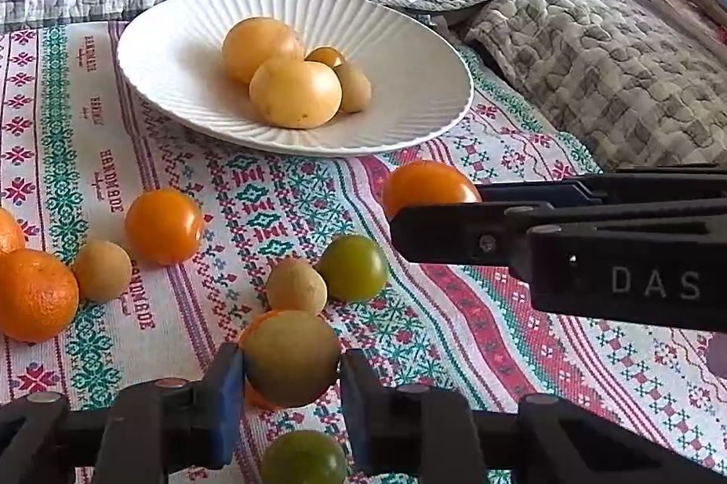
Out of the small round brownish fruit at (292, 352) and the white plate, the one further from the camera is the white plate.
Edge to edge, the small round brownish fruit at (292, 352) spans 25 mm.
